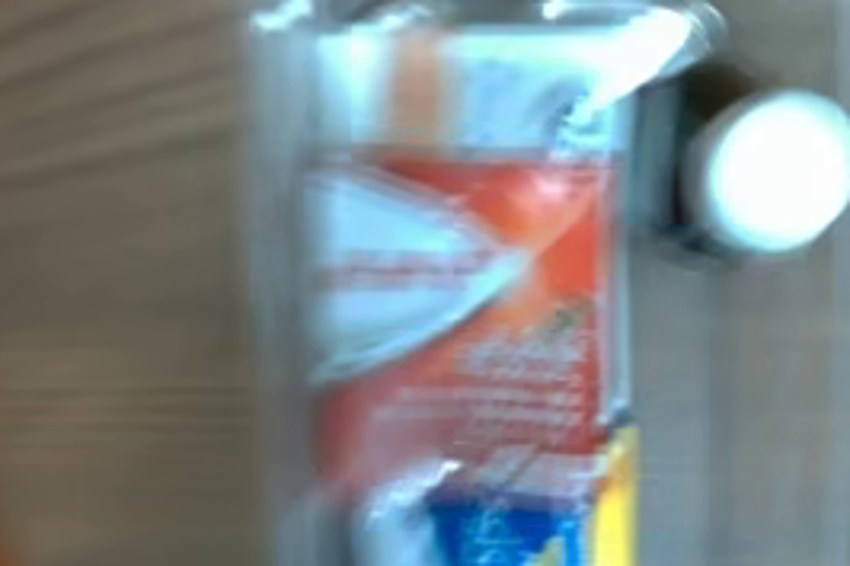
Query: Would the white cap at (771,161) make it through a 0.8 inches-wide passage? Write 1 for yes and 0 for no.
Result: 0
